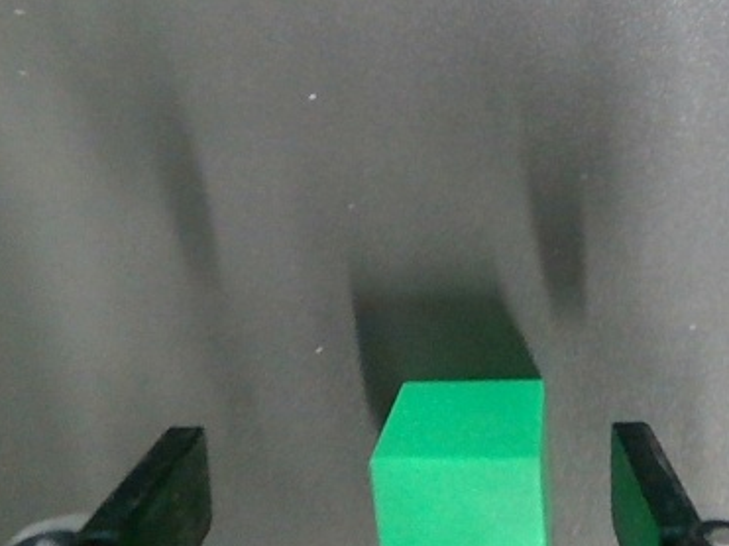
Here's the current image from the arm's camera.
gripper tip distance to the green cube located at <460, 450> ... 0.018 m
